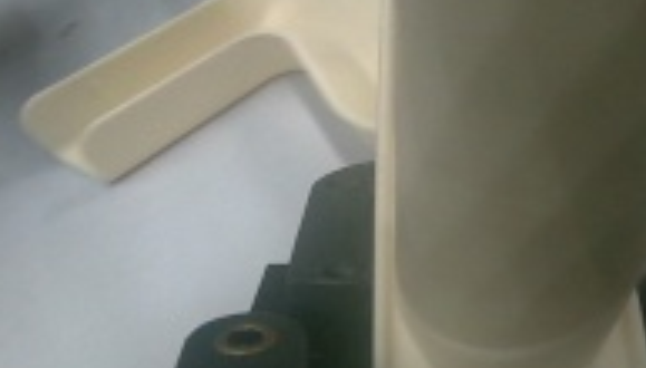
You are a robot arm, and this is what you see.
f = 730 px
(1) How far from the camera would you say pixel <179, 276> is in m?
Solution: 0.202
(2) What's the camera's distance to pixel <162, 142> in m?
Solution: 0.229
(3) Which is nearer in depth, pixel <61, 242> or pixel <8, 152>?
Solution: pixel <61, 242>
(4) Depth reading at pixel <232, 332> in m?
Solution: 0.077
